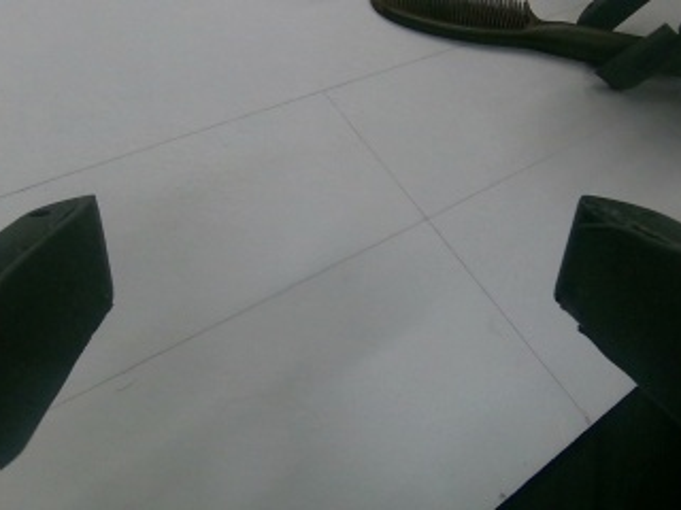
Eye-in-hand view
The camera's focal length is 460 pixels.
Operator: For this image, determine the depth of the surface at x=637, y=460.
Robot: 18.5 centimeters
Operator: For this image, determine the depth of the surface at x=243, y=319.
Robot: 18.0 centimeters
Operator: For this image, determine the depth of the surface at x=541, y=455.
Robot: 18.1 centimeters
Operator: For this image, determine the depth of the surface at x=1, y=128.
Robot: 19.8 centimeters
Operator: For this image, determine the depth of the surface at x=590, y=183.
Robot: 25.8 centimeters
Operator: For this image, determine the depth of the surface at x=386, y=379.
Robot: 18.2 centimeters
